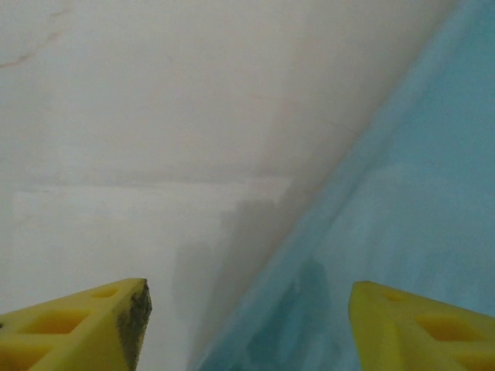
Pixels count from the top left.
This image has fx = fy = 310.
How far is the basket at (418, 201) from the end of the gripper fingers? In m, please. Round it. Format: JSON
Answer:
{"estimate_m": 0.11}
